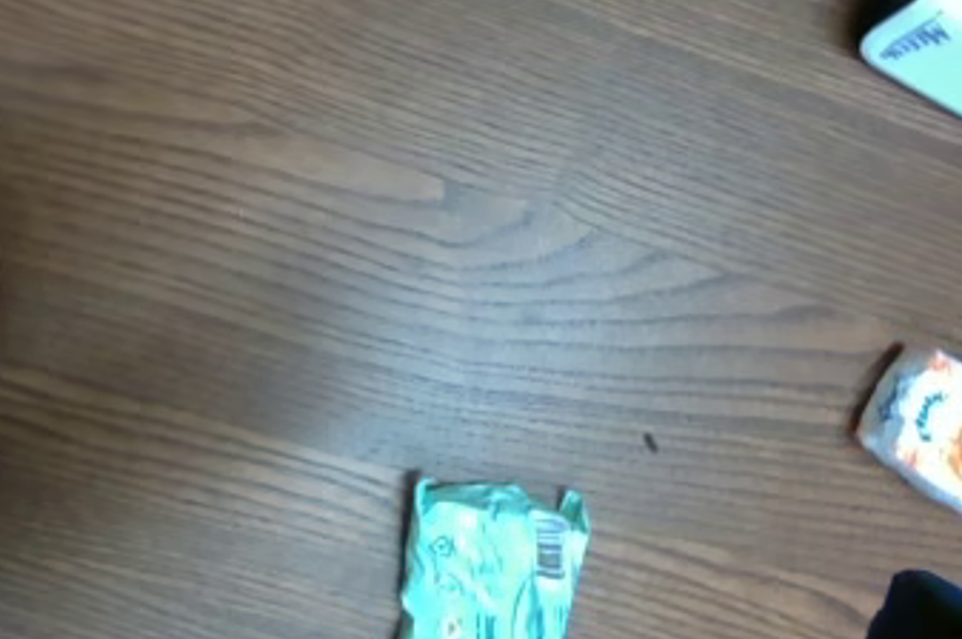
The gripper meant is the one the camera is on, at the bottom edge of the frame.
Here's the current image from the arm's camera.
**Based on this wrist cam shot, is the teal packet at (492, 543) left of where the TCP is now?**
No.

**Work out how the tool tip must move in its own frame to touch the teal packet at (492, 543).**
Right by 0.030 m, down by 0.184 m, forward by 0.217 m.

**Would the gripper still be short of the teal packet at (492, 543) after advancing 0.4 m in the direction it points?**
No.

